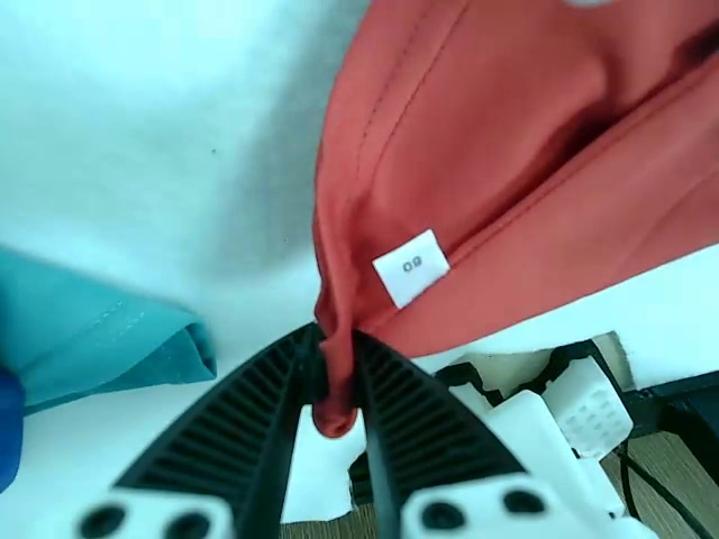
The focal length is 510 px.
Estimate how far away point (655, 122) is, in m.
0.145
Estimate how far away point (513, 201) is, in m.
0.151
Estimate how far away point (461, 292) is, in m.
0.162
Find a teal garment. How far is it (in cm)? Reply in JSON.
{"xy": [94, 338], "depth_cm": 14.3}
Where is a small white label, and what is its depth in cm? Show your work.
Position in the image: (409, 267)
Edges: (385, 286), (441, 253)
Size in the image = sqrt((441 - 385)^2 + (286 - 253)^2) = 65 px
Real size ≈ 2.0 cm
Distance from the camera = focal length * real size / size in the image = 510 * 2.0 / 65 = 15.7 cm
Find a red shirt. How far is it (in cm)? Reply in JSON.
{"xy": [493, 145], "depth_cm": 14.0}
